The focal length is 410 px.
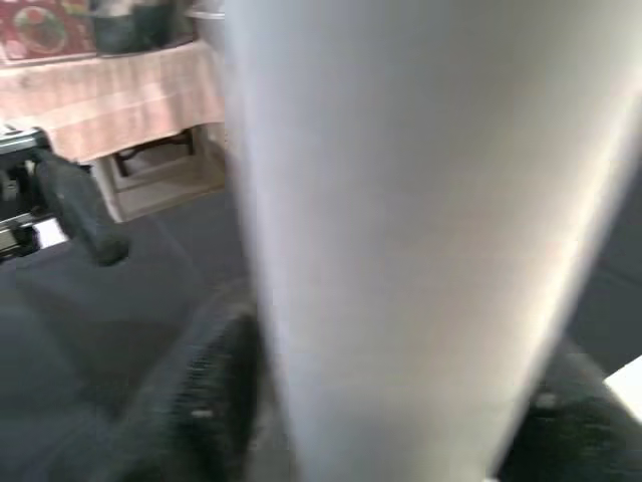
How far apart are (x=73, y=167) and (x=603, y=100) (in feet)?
0.57

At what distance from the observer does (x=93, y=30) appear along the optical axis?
85.1 cm

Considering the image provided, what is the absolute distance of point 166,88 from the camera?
991 millimetres

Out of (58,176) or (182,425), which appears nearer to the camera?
(182,425)

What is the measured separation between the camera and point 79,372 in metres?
0.21

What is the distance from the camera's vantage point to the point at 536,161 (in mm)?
44

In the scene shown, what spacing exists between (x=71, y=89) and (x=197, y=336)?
1010mm

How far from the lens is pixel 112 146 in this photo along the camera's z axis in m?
0.97

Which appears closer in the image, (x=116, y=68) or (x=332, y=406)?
(x=332, y=406)

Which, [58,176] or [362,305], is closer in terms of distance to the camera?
[362,305]

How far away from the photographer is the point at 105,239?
13.7cm

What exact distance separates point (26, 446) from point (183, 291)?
0.351 feet

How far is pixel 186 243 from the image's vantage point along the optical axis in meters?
0.30

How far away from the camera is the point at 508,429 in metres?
0.06

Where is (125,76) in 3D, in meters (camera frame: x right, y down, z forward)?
(-0.450, -0.369, 0.922)

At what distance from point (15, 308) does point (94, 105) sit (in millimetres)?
805

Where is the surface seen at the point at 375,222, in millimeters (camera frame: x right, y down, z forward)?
(7, -2, 49)

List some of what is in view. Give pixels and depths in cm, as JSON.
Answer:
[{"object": "leg", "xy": [400, 230], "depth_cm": 4.9}]
